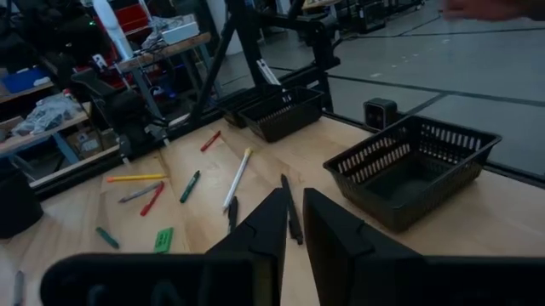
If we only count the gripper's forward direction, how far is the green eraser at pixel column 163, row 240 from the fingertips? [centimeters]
21.5
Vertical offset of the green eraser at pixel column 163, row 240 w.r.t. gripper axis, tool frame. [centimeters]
down: 18.2
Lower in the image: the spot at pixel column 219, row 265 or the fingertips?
the spot at pixel column 219, row 265
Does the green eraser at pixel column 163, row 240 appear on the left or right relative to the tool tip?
left
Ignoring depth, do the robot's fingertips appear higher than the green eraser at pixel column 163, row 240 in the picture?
yes
